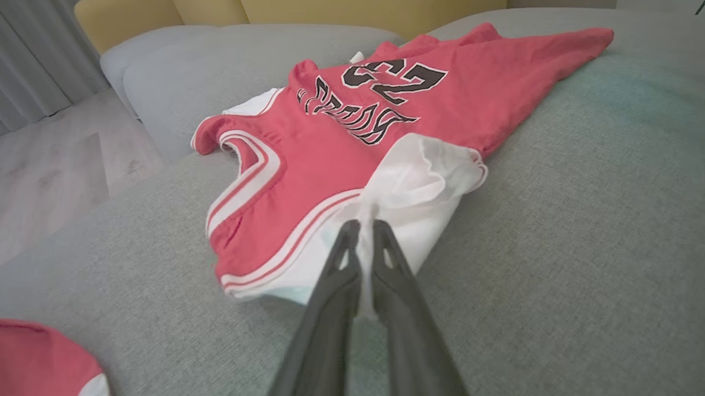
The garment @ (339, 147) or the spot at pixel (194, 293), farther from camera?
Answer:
Looks like the garment @ (339, 147).
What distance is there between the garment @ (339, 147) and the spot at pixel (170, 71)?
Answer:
Best guess: 80.1 cm.
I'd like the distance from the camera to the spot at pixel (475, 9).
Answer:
72.9 cm.
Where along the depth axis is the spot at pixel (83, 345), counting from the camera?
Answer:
It's roughly 16.8 cm from the lens.
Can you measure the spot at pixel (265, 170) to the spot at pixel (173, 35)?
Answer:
Roughly 176.2 cm.
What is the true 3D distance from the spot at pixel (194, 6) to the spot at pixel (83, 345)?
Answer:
Estimated: 223.5 cm.
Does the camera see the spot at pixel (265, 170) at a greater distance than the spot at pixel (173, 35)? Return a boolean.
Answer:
False
